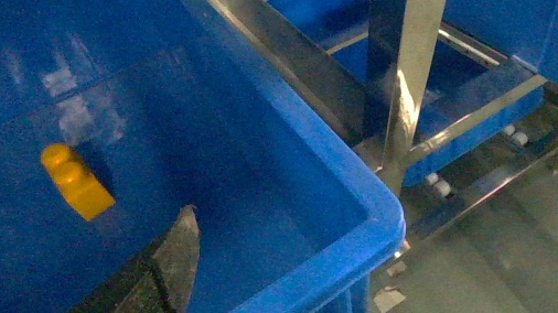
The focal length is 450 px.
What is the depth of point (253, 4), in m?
0.62
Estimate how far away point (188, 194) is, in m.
0.45
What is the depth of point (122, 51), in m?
0.56
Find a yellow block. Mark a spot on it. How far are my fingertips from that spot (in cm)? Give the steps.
Where the fingertips would meet: pixel (377, 241), depth ≈ 10.0 cm
Yellow block: pixel (84, 193), depth ≈ 41.3 cm
Ahead = object depth - fingertip depth = 41.3 - 10.0 = 31.3 cm
Right of the fingertips ≈ -24.4 cm
Down from the fingertips ≈ 2.6 cm
Total distance = √(ahead² + right² + down²) = √(31.3² + (-24.4)² + 2.6²) = 39.8 cm
